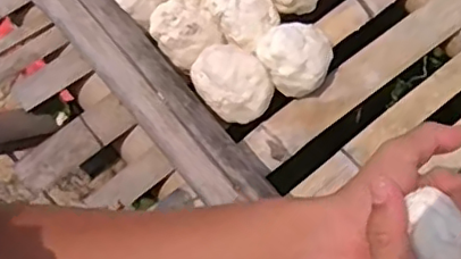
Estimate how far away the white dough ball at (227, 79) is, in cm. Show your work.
Endpoints: (202, 51), (264, 113)
Real span ≈ 8.7 cm
Span in pixels = √((264 - 202)² + (113 - 51)²) = 88 px
Focal length ≈ 650 px
Distance from the camera = focal length · real span / span in pixels = 650 · 8.7 / 88 = 64.3 cm
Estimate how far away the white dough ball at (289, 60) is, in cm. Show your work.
Endpoints: (273, 27), (313, 92)
Real span ≈ 7.7 cm
Span in pixels = √((313 - 273)² + (92 - 27)²) = 76 px
Distance from the camera = focal length · real span / span in pixels = 650 · 7.7 / 76 = 65.9 cm
